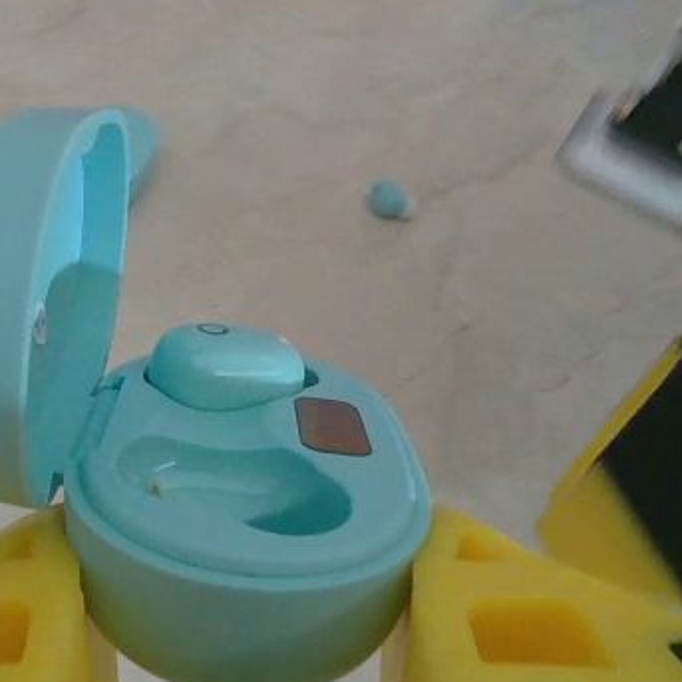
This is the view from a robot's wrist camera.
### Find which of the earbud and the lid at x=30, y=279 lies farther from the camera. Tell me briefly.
The earbud is further away.

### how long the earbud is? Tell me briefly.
0.8 inches end to end.

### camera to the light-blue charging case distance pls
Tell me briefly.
3.3 inches.

